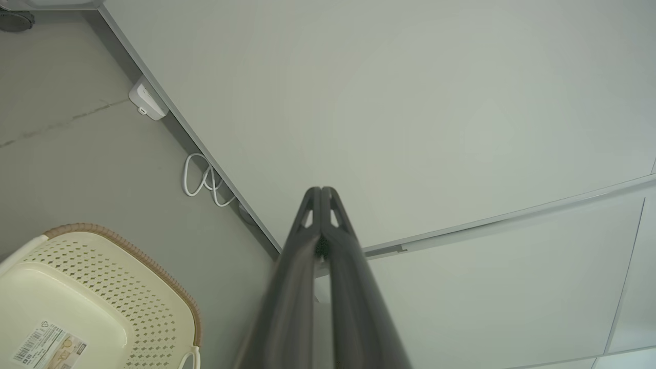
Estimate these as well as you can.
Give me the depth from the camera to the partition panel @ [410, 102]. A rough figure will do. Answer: approximately 0.61 meters
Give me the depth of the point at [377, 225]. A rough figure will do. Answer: approximately 0.84 meters
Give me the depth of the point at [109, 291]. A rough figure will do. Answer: approximately 0.41 meters
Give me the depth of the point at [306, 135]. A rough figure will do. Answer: approximately 0.67 meters
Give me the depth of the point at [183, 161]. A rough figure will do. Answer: approximately 0.72 meters
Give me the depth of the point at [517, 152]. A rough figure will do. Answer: approximately 0.66 meters
